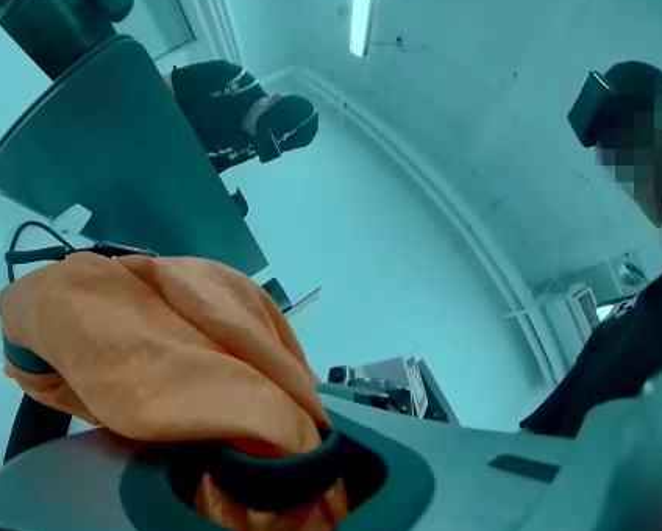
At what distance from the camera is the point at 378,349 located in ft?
6.979

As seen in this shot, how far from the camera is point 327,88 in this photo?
2582 mm

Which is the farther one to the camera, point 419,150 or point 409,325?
point 419,150

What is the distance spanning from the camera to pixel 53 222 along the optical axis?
7.21 inches

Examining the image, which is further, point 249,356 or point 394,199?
point 394,199

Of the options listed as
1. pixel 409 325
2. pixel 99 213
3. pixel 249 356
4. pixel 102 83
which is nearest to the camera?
pixel 249 356

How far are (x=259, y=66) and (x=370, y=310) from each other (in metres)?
3.141

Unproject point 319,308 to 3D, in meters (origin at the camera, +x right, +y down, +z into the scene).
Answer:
(-0.100, 0.393, 2.149)

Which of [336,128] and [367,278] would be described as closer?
[367,278]

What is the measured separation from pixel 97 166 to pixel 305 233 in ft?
6.974

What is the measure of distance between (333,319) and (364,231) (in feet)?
2.993

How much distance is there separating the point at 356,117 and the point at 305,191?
109.3 cm

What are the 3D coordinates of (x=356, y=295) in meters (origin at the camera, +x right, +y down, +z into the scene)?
(0.243, 0.281, 2.223)

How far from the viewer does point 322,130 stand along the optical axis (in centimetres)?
266.9

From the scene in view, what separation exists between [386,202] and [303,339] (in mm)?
1627

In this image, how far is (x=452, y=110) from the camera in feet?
6.841

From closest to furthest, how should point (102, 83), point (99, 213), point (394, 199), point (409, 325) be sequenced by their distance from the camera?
point (102, 83), point (99, 213), point (409, 325), point (394, 199)

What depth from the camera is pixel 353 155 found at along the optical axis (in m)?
2.618

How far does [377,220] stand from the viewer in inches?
96.13

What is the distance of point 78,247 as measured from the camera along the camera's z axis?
22.9 cm

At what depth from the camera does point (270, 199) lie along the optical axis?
7.747 ft

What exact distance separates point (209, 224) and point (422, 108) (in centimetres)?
272.0

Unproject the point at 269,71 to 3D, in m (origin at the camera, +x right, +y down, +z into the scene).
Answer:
(-0.656, -2.558, 2.545)
